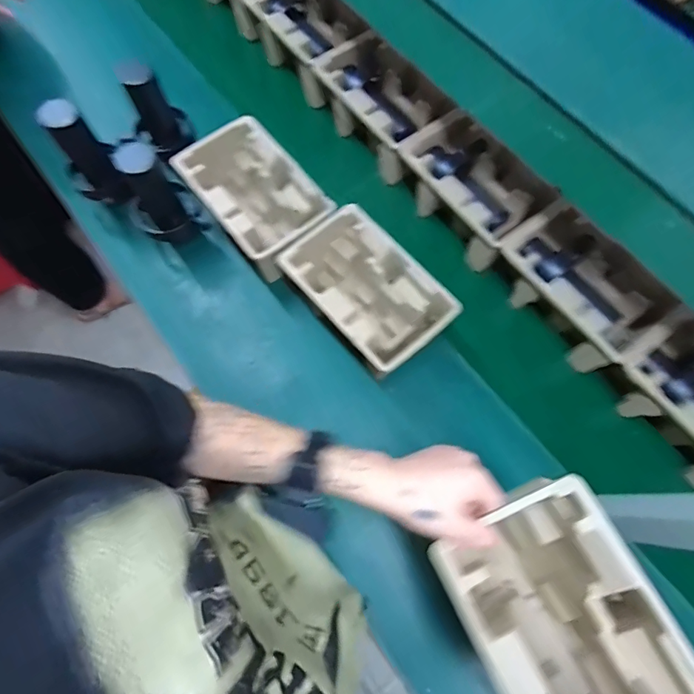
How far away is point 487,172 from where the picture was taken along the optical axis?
0.712 meters

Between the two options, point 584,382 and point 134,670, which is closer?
point 134,670

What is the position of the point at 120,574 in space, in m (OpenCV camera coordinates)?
(-0.105, 0.106, 0.204)

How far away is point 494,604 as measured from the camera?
17.04 inches

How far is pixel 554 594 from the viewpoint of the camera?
427 mm

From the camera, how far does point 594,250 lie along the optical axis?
2.129 ft

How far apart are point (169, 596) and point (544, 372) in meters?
0.694

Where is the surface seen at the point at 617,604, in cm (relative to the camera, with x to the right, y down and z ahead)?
(24.8, 23.7, 40.4)

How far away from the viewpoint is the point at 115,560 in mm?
205

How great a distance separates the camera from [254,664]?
255 millimetres

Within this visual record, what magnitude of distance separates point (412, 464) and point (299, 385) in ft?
1.035

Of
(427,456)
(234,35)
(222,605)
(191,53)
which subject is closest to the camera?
(222,605)

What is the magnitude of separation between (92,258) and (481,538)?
1381 mm

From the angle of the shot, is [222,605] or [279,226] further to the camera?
[279,226]

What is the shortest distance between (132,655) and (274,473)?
0.653 feet

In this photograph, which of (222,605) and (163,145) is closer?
(222,605)

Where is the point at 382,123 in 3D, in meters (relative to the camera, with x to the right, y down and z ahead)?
(0.057, -0.362, 0.710)

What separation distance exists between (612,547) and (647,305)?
0.394m

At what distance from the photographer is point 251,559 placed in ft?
1.172

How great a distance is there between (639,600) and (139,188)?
0.804m

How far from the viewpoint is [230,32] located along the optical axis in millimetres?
1010

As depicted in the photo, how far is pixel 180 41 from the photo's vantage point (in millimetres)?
1101

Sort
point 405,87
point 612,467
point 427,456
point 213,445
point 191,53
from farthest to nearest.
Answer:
point 191,53, point 405,87, point 612,467, point 427,456, point 213,445
